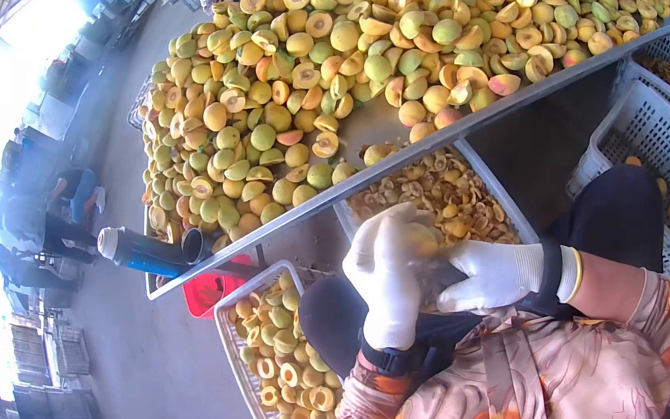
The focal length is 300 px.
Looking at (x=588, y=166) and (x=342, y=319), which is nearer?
(x=342, y=319)

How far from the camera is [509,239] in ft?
1.934

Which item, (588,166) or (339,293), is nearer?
(339,293)

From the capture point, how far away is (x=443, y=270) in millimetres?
279

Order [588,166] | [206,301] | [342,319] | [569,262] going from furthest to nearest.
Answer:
[206,301] > [588,166] > [342,319] > [569,262]

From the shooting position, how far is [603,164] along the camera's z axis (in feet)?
1.471

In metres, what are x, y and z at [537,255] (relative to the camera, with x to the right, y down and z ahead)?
(0.198, 0.047, 0.240)

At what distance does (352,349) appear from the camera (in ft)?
1.202

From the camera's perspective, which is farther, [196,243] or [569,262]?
[196,243]

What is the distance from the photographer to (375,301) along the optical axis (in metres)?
0.294

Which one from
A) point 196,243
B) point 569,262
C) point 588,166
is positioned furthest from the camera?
point 196,243

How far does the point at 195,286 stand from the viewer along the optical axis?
3.362 ft

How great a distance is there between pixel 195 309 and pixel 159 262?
390 mm

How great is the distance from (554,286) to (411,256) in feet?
0.499

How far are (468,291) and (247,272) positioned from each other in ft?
2.999

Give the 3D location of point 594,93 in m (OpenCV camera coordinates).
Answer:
(0.852, -0.394, 0.646)

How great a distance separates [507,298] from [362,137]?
503mm

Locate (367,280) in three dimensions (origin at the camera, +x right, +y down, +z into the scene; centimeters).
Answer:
(3.2, 7.1, 29.0)

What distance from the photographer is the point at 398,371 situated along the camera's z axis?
0.290 m

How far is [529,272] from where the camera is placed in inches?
9.31

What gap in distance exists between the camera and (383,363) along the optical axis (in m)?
0.294

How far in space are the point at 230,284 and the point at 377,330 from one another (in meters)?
0.726

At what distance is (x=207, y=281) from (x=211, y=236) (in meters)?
0.432
